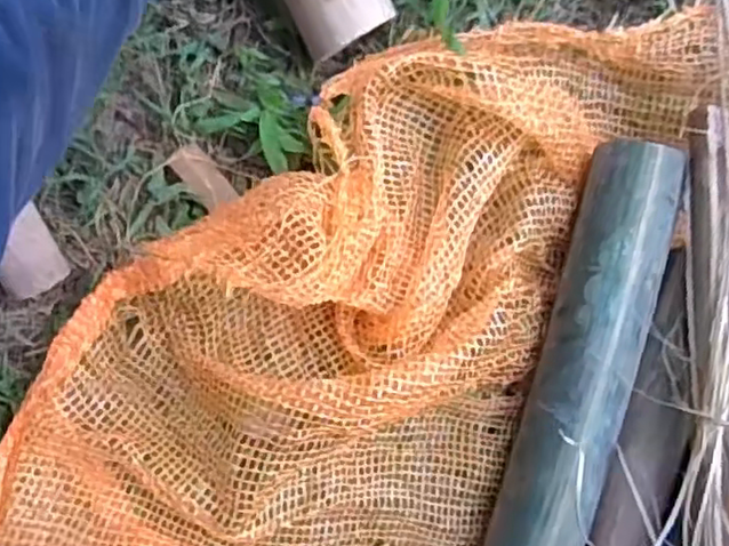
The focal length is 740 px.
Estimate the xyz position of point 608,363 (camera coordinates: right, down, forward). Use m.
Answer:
(0.169, 0.065, 0.520)

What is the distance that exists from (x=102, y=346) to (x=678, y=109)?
45.2cm

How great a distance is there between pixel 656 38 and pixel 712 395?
249mm

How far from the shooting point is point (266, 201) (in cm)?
46.2

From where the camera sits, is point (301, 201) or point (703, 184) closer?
point (301, 201)

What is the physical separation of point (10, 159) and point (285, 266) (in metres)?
0.198

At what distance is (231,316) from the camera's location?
1.719 ft

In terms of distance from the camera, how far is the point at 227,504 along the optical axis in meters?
0.465

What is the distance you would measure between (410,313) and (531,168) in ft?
0.505

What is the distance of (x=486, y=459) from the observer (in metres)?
0.552

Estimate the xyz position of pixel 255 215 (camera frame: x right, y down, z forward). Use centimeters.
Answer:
(-6.7, -3.3, 46.0)

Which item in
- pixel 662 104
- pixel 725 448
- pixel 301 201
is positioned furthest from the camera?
pixel 662 104

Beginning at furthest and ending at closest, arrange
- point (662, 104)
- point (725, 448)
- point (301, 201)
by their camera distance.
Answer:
point (662, 104) > point (725, 448) > point (301, 201)

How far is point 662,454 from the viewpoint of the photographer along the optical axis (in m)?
0.537

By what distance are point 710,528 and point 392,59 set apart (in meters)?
0.380

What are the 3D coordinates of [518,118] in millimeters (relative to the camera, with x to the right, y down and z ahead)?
(102, -100, 519)

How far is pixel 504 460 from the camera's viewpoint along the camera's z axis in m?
0.553

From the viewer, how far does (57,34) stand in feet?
0.945

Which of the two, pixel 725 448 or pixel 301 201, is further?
pixel 725 448

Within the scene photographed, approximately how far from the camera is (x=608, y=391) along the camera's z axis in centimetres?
51.7

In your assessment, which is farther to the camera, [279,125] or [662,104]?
[662,104]

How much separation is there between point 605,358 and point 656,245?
88 millimetres

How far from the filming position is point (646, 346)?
546mm
